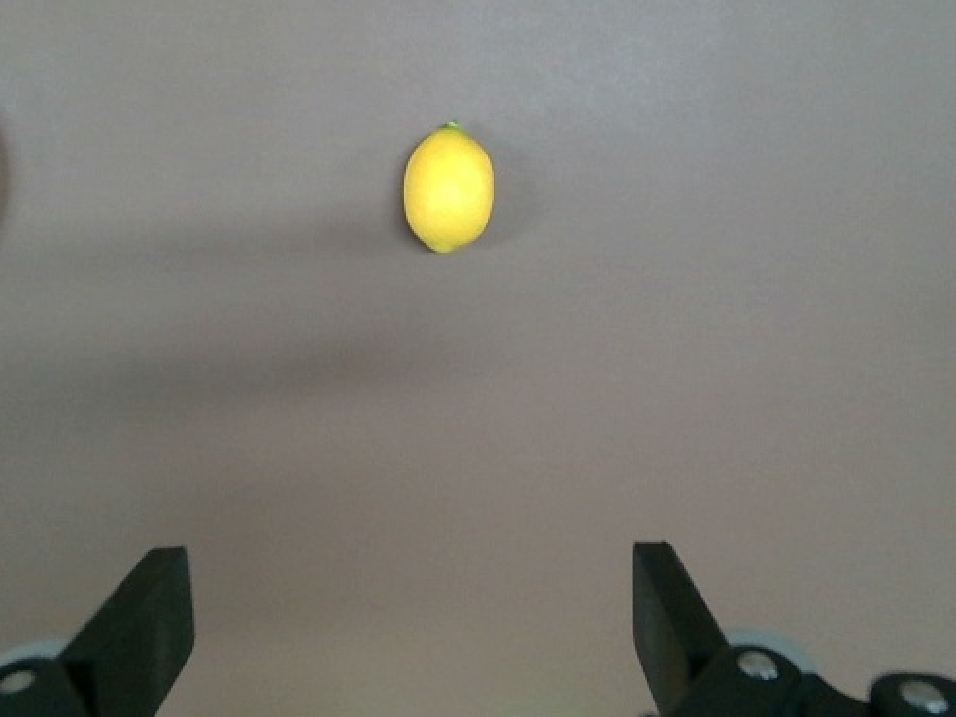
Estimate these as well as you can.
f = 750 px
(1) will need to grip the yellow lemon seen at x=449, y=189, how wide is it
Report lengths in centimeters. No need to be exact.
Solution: The yellow lemon seen at x=449, y=189: about 6 cm.
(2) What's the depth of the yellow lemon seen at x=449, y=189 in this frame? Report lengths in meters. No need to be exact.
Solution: Estimated at 0.51 m.
